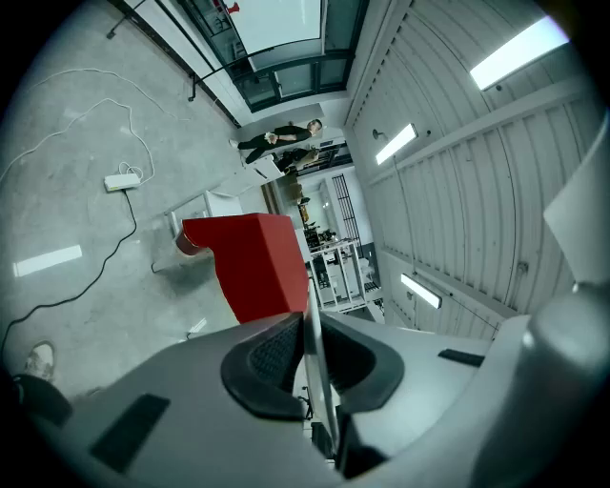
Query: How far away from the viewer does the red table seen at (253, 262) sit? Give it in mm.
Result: 445 mm.
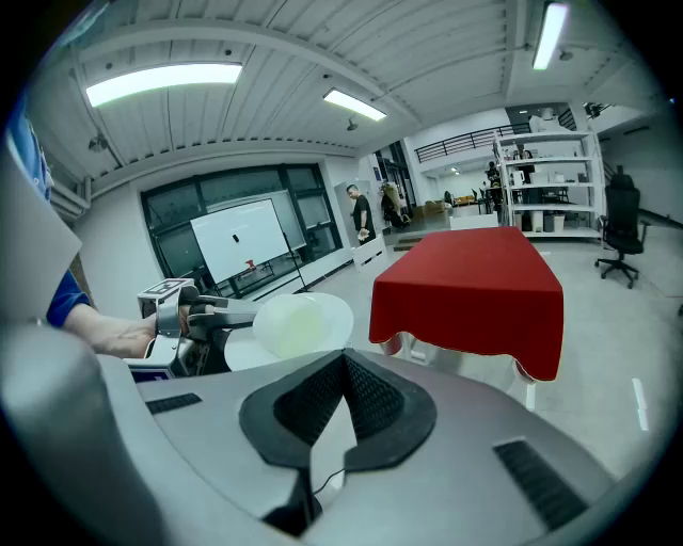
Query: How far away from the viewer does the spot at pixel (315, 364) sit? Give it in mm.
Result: 84 mm.
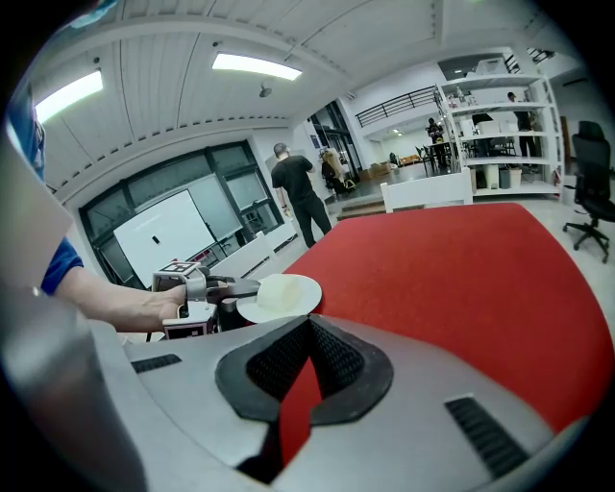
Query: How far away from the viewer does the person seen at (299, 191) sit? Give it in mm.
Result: 1750 mm.
